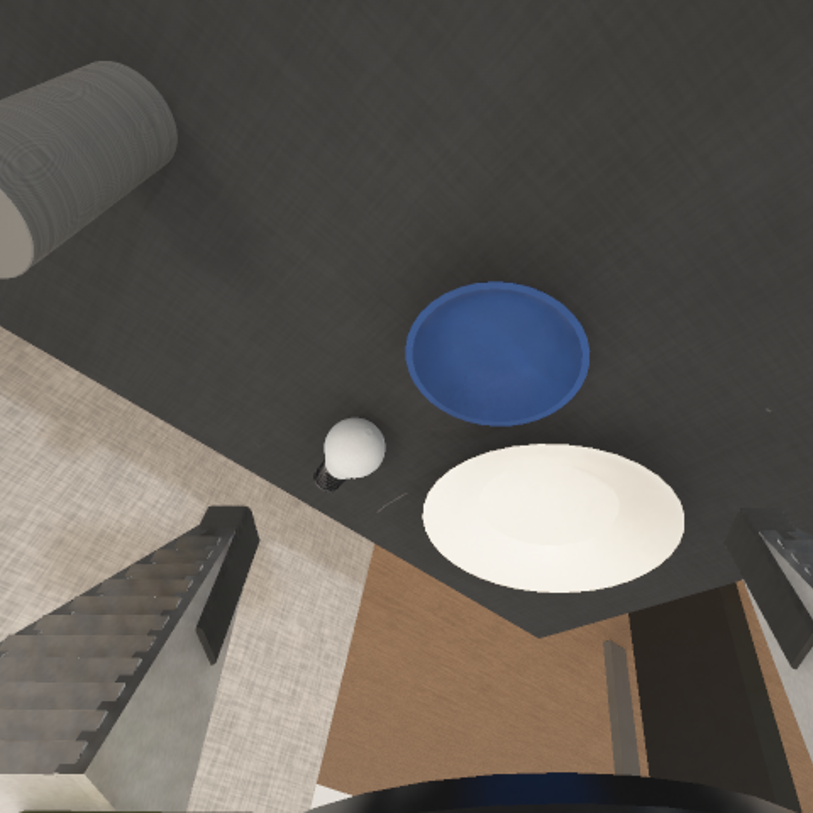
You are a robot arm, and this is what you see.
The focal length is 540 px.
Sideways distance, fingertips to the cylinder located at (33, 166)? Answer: left by 11.9 cm
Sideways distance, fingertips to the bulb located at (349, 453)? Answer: left by 5.7 cm
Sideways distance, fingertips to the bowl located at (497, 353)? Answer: right by 1.5 cm
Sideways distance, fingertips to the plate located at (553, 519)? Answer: right by 5.8 cm
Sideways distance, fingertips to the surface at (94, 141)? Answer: left by 11.6 cm
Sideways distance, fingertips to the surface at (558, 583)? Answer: right by 6.7 cm
